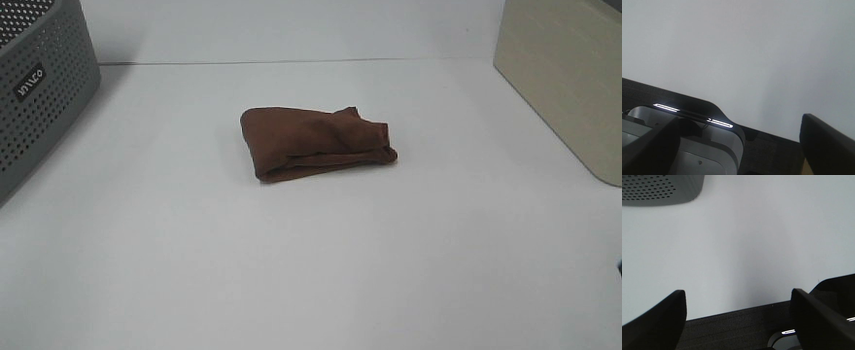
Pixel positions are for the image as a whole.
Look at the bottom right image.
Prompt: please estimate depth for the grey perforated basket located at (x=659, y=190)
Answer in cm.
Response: 32.2 centimeters

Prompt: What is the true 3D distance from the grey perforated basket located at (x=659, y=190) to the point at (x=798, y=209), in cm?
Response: 27.3 centimeters

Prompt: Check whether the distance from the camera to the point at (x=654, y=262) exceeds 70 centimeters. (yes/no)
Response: no

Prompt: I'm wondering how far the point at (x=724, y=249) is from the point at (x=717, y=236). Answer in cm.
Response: 3.2 centimeters

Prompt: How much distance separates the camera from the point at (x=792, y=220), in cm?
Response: 37.1 centimeters

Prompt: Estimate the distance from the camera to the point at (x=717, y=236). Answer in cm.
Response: 37.5 centimeters

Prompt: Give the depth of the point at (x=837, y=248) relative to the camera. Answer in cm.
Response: 35.2 centimeters

